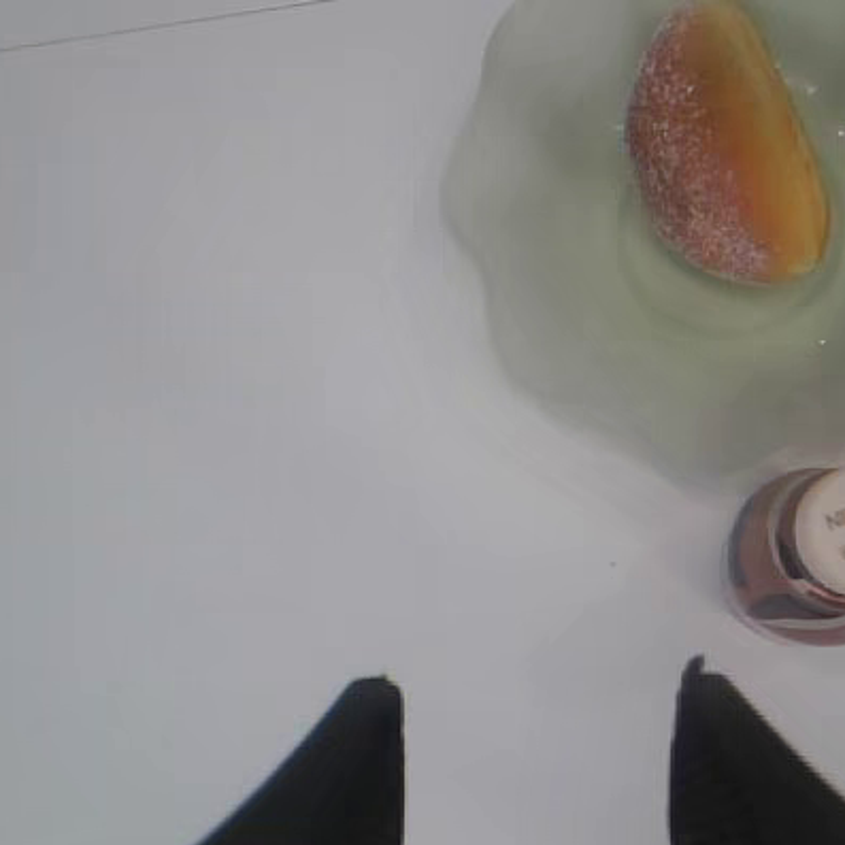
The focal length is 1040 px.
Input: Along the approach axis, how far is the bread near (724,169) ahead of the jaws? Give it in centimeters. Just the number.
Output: 29.1
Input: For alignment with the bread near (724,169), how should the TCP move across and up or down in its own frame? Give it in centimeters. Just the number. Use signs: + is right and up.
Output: (7.0, 4.0)
